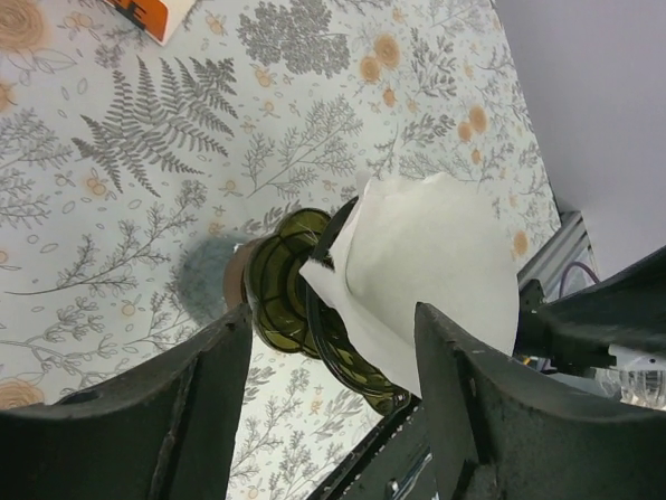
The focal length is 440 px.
Query: Would you say the spot at pixel (400, 336) lies more than 30 centimeters from where the camera is?
[a] Yes [b] No
Result: b
Query: How far does the spot at pixel (216, 331) sit from the spot at pixel (211, 449)?
[a] 3.0 centimeters [b] 1.9 centimeters
Result: a
Query: Measured from the camera, is the spot at pixel (232, 403) farther than the spot at pixel (211, 449)?
[a] No [b] Yes
Result: b
